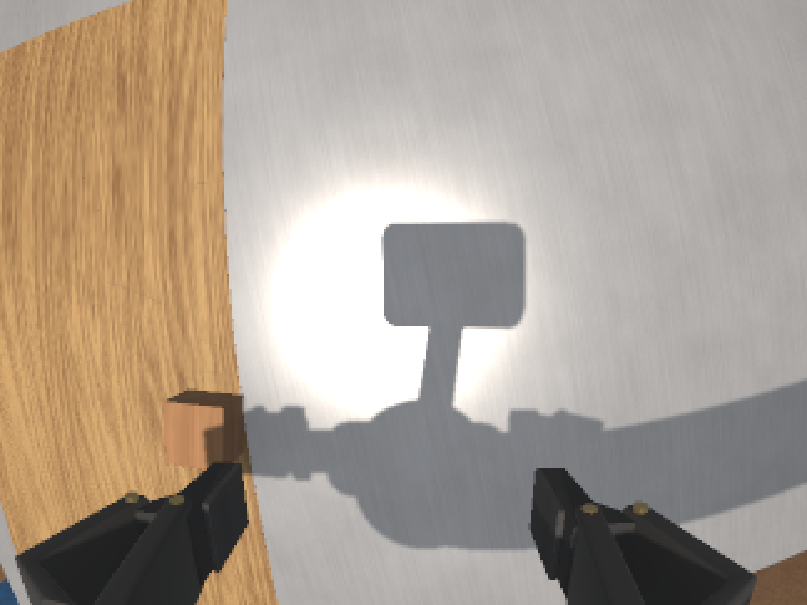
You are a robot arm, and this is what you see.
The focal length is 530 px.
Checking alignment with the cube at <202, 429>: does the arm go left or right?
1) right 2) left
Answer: 2)
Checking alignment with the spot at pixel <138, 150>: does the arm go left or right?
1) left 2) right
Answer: 1)
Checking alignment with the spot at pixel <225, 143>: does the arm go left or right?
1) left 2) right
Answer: 1)
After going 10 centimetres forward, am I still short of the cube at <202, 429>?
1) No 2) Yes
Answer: 1)
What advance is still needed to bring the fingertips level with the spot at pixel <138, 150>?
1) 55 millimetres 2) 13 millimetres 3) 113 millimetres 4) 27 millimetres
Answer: 3)
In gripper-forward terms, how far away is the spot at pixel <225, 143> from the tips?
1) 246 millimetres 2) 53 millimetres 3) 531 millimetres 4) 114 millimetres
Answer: 4)
